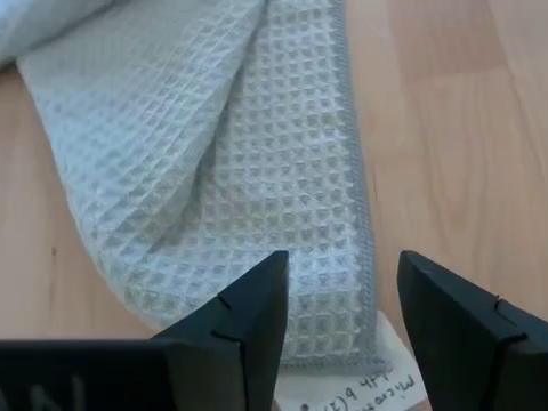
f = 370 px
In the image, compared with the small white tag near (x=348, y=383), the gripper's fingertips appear higher.
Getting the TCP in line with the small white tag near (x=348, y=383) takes 0.1 inches right and 1.9 inches down.
